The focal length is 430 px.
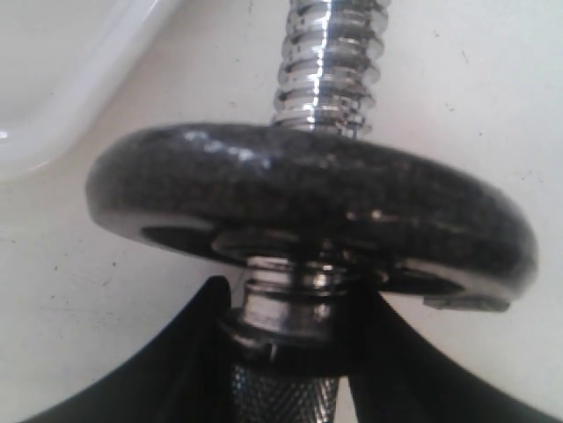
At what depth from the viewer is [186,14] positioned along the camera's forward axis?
0.146 metres

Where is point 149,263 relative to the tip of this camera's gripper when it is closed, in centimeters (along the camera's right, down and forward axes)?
(-4.4, -0.9, 2.0)

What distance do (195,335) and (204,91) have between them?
88mm

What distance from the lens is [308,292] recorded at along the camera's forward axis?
0.084 meters

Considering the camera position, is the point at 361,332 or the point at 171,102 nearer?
the point at 361,332

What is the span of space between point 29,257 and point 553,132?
0.599ft

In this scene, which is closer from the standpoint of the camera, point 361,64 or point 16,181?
point 361,64

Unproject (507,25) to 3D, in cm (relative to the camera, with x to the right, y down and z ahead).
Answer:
(8.2, -6.0, 15.8)

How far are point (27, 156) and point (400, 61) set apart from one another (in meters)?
0.128

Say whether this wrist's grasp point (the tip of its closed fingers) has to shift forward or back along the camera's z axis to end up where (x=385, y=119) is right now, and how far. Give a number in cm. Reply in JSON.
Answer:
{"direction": "forward", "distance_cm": 3.3}

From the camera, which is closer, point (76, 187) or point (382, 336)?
point (382, 336)

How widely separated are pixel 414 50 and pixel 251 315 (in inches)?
4.47

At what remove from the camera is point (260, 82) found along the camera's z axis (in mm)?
145

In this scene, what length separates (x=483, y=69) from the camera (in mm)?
156

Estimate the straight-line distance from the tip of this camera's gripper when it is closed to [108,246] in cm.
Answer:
6.1

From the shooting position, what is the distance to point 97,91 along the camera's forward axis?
0.459 ft

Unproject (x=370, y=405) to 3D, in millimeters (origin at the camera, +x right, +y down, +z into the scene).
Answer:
(13, 31, 63)

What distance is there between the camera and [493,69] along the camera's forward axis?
0.157 m

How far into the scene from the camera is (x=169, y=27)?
145 mm

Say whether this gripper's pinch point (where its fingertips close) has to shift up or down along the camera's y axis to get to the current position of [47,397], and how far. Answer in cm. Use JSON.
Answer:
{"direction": "down", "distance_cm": 3.1}

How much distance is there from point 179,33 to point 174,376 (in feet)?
0.372

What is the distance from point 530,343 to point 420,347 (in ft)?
0.338

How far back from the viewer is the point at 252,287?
0.089 metres

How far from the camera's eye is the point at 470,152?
0.154m

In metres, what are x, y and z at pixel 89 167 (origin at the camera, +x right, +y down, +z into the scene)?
(-0.061, -0.008, 0.139)
